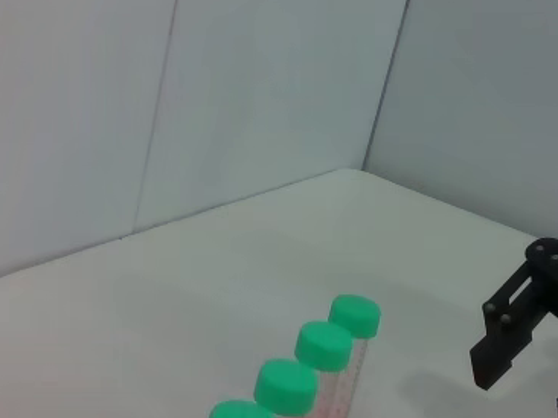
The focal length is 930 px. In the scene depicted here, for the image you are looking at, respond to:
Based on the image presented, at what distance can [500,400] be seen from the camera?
0.578m

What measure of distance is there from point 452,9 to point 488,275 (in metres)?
0.303

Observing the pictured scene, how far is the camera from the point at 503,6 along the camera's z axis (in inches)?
35.87

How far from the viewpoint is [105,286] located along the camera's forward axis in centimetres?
59.4

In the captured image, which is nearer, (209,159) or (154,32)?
(154,32)

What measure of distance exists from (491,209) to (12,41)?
573mm

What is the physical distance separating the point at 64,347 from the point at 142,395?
0.058 metres

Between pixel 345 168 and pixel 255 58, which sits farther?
pixel 345 168

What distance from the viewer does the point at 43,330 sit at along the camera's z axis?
1.723 ft

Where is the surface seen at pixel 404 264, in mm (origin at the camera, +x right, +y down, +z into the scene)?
(103, 46, 757)

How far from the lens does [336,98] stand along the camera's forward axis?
900 millimetres

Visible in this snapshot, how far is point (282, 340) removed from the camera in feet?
1.914

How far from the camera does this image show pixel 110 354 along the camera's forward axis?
1.698 ft

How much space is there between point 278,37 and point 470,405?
13.75 inches

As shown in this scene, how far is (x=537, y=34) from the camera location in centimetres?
90.0

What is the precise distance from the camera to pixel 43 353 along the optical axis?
0.503m

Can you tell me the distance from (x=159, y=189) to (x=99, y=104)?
0.109 metres

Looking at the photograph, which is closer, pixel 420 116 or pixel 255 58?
pixel 255 58

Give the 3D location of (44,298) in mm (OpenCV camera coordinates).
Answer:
(-139, 53, 560)

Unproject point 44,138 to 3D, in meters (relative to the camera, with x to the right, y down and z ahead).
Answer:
(-0.142, -0.043, 0.576)

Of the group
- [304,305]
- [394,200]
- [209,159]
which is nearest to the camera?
[304,305]

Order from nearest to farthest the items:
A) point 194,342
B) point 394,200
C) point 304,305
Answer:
point 194,342
point 304,305
point 394,200

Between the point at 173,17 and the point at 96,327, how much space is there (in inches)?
8.76
